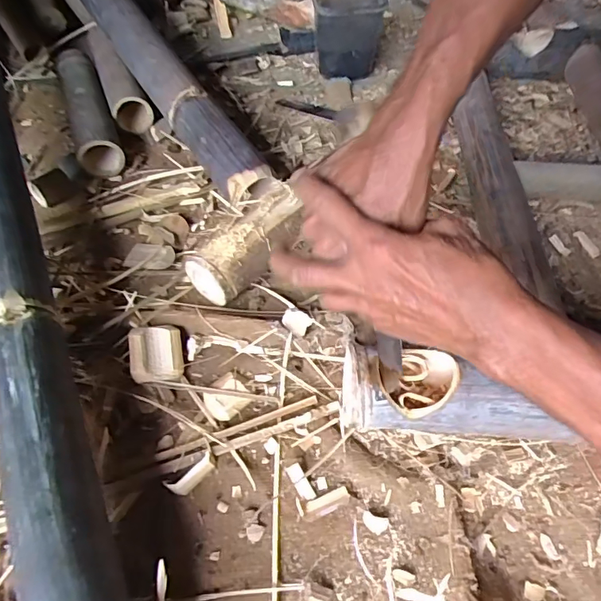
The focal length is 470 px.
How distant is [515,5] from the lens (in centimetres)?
29.4

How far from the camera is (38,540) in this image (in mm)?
306

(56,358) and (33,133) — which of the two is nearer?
(56,358)

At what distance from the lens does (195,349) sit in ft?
1.560

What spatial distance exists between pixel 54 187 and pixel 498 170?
1.797ft

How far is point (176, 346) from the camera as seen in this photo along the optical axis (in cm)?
47.1

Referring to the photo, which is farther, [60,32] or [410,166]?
[60,32]

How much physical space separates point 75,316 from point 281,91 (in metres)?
0.497

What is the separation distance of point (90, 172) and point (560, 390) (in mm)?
594

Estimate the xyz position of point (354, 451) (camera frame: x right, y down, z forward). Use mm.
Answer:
(49, 134, 421)

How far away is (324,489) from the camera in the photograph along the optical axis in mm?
408

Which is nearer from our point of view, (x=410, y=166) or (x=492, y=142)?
(x=410, y=166)

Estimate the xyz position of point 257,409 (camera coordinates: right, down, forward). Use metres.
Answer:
(-0.041, 0.104, 0.448)

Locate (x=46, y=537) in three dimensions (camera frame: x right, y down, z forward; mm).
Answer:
(-165, 154, 307)

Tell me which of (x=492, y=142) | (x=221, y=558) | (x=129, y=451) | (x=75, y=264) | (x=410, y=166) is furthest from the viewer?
(x=492, y=142)

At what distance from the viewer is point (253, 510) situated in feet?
1.297

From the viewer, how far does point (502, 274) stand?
0.937ft

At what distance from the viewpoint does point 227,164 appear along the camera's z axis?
56.0 centimetres

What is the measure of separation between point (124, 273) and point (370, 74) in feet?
1.815

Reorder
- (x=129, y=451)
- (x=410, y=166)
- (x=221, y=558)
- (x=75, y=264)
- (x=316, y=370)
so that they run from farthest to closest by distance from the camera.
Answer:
(x=75, y=264) → (x=316, y=370) → (x=129, y=451) → (x=221, y=558) → (x=410, y=166)

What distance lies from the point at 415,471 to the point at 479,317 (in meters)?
0.189

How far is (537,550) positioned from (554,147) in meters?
0.568

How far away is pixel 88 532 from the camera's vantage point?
0.322 metres
